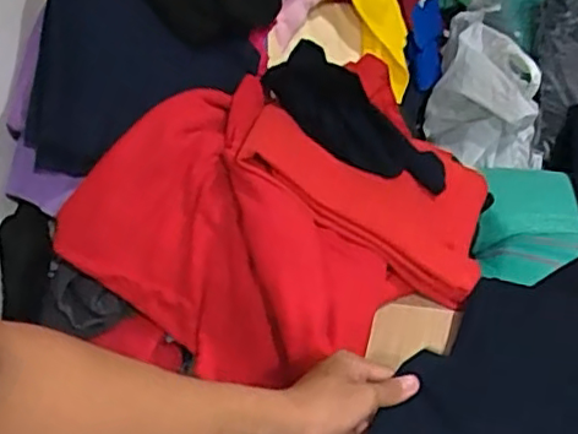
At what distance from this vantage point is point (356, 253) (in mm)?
869

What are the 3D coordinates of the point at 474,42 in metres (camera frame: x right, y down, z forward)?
(0.363, -0.341, 1.413)

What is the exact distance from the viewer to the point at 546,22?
162.1 centimetres

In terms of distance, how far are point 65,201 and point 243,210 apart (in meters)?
0.224

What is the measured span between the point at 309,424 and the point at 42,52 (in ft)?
1.936

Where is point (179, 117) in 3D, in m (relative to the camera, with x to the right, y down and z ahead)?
(-0.134, -0.122, 0.893)

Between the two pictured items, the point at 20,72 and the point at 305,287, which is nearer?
the point at 305,287

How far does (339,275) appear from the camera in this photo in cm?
87.2

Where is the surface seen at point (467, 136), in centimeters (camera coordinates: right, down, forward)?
(35.4, -15.9, 143.6)

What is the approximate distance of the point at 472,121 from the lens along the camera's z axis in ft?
4.726

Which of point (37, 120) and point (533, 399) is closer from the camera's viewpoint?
point (533, 399)

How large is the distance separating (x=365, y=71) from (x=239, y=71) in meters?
0.317

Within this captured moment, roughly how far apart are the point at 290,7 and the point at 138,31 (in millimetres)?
316

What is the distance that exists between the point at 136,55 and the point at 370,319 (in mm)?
441

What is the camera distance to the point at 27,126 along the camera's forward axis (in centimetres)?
89.2

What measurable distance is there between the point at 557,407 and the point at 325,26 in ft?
2.397

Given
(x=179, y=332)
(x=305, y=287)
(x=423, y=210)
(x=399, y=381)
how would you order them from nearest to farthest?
(x=399, y=381) < (x=305, y=287) < (x=179, y=332) < (x=423, y=210)

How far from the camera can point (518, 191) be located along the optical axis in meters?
1.253

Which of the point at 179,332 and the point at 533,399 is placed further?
the point at 179,332

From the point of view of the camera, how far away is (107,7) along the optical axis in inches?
36.52

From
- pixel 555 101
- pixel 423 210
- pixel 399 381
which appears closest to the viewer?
pixel 399 381

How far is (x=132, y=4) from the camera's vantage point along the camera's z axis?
931mm

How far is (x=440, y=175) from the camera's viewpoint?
1057 mm
